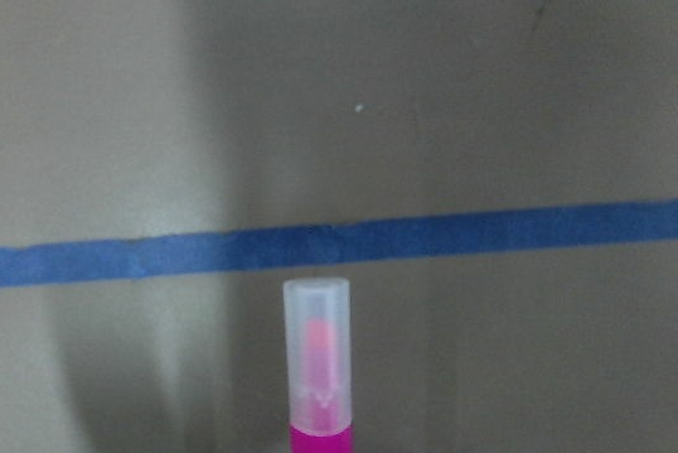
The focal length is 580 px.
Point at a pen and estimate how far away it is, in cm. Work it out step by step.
Pixel: (318, 302)
Endpoints: (291, 439), (350, 437)
Apparent size = √((350 - 291)² + (439 - 437)²) = 59 px
Physical size ≈ 1.5 cm
Depth = focal length · physical size / apparent size = 580 · 1.5 / 59 = 14.7 cm
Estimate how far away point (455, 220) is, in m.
0.14
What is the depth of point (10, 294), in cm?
14.6
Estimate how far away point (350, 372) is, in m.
0.15
